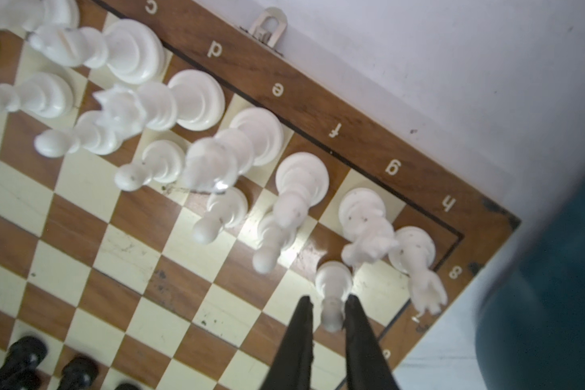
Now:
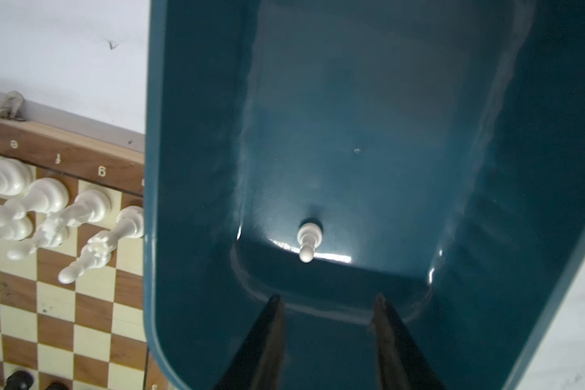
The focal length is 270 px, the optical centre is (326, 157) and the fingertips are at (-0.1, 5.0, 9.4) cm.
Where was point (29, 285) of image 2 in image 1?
[198, 286]
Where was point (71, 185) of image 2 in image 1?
[337, 175]
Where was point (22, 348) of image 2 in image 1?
[145, 358]
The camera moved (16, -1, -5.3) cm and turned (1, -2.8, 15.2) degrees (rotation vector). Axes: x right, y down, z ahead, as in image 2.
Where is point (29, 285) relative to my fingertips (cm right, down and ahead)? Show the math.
In image 1: (198, 286)
Lens distortion: small
With the camera's turn undone = (198, 286) rotated by (-1, 2.8, -15.2) degrees = (251, 317)
Disparity in x = 251 - 29 = 222 px
Pixels from centre = 251 - 326 = -75 px
Depth = (focal length * move right - pixels from centre * move ahead) / disparity = (270 * 16 - (-75) * (-5.3)) / 222 = (4320 - 397.5) / 222 = 3922.5 / 222 = 17.7 cm
Right of the camera ~ -19.5 cm
Down from the camera ~ 8.0 cm
From the fingertips = (right, down, depth) - fingertips = (-19.5, 8.0, 17.7) - (-0.1, 5.0, 9.4) = (-19.4, 3.0, 8.3) cm
Is that point where the fingertips would close? no
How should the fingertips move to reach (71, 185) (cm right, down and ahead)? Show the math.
In image 1: (337, 175)
Lens distortion: small
With the camera's turn undone = (337, 175) rotated by (-1, 2.8, -15.2) degrees = (355, 174)
Disparity in x = 355 - 71 = 284 px
Pixels from centre = 355 - 326 = 29 px
Depth = (focal length * move right - pixels from centre * move ahead) / disparity = (270 * 16 - 29 * (-5.3)) / 284 = (4320 - (-153.7)) / 284 = 4473.7 / 284 = 15.8 cm
Right of the camera = (x - centre x) * depth / focal length = (71 - 326) * 15.8 / 270 = -14.9 cm
Down from the camera = (y - centre y) * depth / focal length = (185 - 157) * 15.8 / 270 = 1.6 cm
From the fingertips = (right, down, depth) - fingertips = (-14.9, 1.6, 15.8) - (-0.1, 5.0, 9.4) = (-14.8, -3.4, 6.4) cm
Is that point where the fingertips would close? no
